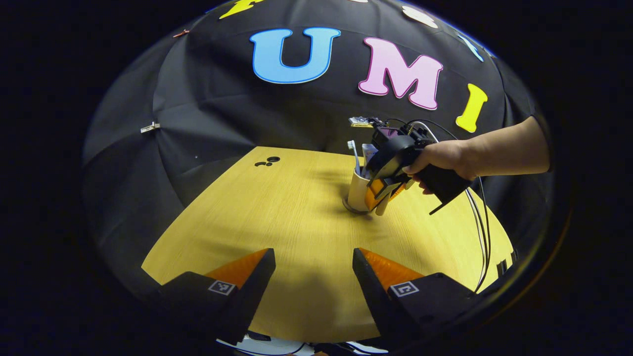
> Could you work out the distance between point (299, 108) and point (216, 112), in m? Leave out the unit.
0.352
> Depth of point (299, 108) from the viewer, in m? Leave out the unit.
0.537
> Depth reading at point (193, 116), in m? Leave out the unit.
0.459
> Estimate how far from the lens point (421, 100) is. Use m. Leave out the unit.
0.440
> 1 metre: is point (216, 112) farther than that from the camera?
No.
